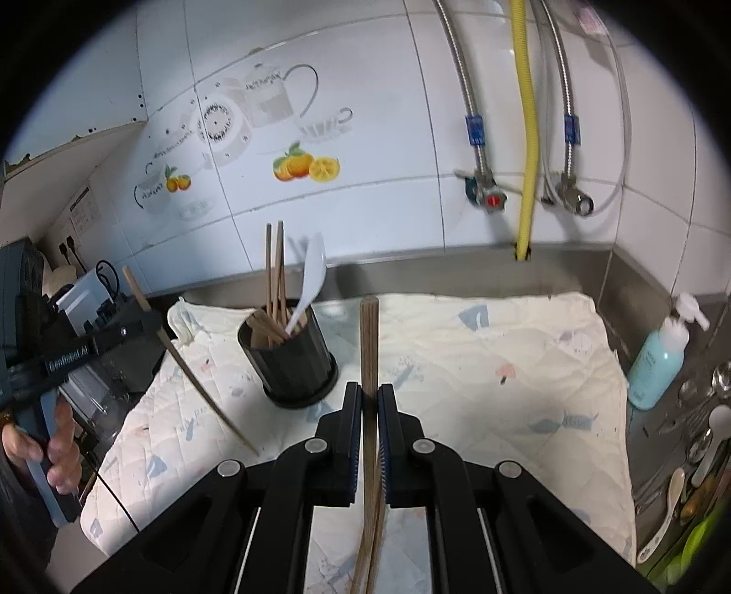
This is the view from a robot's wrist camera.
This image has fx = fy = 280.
1. which is nearer, the point at [551, 241] or the point at [505, 140]
point at [505, 140]
2. Estimate depth: the point at [501, 245]. Report lengths in meters. Just the number.
0.385
3. Tell me the distance between the camera and the point at [146, 212]. Report lengths in meters. Just the number.
0.412
4. What's the camera depth reading for the point at [343, 337] (meters)? Just the number.
0.456
5. Could you estimate how far the point at [399, 338] is from the camera (meters)? Just the number.
0.427
